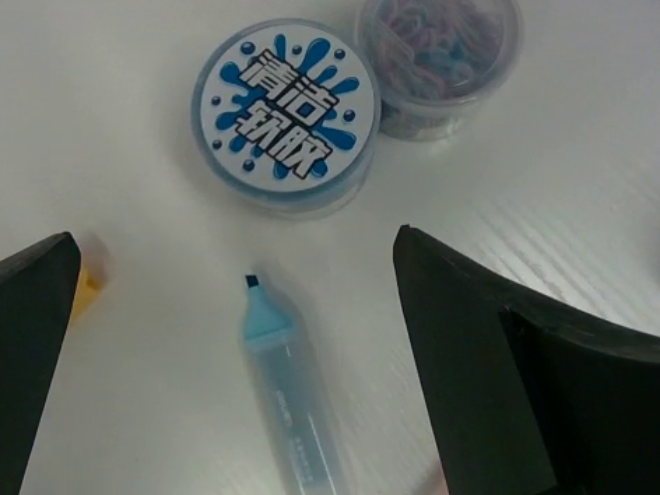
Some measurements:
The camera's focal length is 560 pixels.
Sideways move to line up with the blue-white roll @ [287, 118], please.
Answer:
Close to 0.016 meters to the right.
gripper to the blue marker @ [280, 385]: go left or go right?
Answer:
right
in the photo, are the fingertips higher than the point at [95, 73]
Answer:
Nope.
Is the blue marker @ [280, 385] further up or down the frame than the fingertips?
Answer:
The blue marker @ [280, 385] is further down in the frame.
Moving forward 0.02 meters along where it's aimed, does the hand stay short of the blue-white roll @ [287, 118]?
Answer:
yep
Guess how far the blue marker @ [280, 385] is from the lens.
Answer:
It's about 0.220 meters away.
